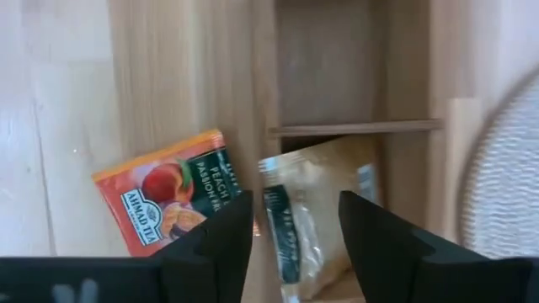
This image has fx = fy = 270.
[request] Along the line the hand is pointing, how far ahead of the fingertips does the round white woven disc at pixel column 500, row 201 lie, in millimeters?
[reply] 45
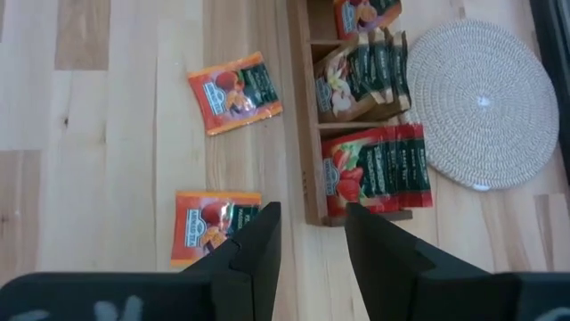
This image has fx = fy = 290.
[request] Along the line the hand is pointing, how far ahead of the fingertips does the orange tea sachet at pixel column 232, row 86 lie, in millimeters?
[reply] 191
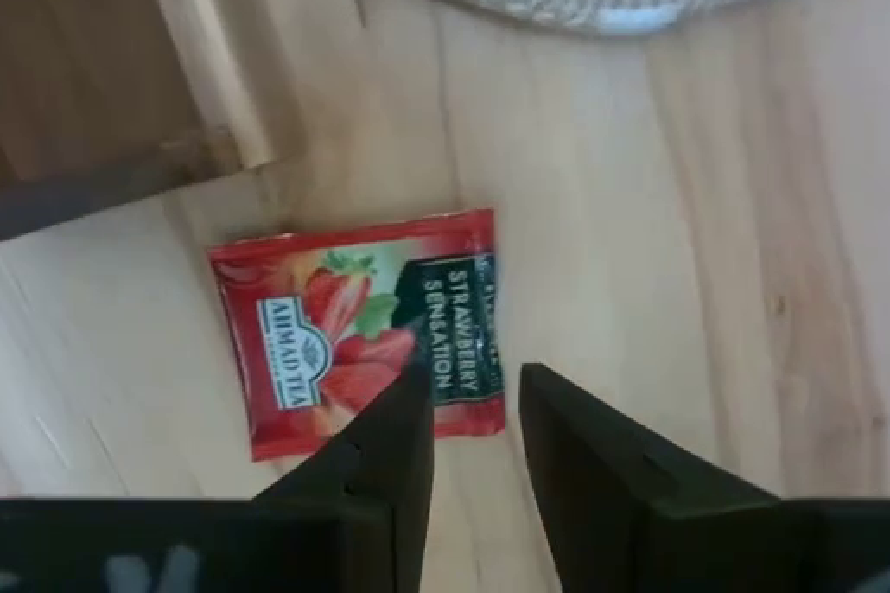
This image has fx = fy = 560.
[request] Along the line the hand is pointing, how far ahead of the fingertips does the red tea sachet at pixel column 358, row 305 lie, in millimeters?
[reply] 42
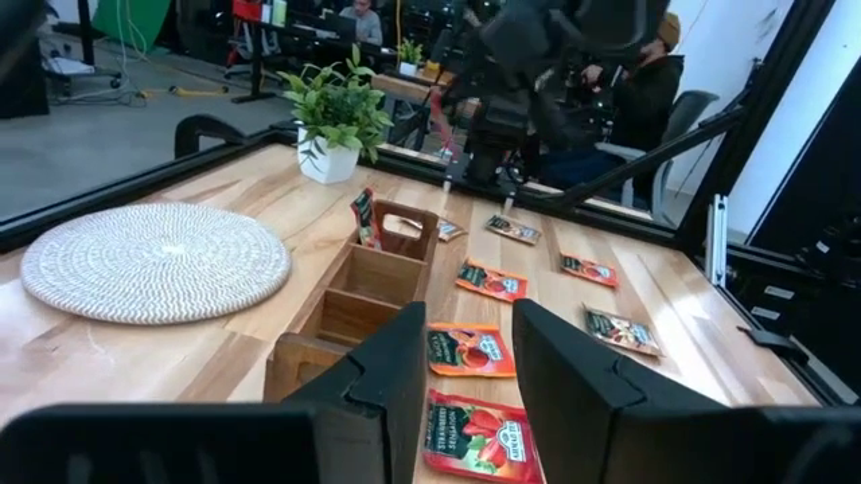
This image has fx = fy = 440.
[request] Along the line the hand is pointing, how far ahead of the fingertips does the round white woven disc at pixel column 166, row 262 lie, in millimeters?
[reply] 244
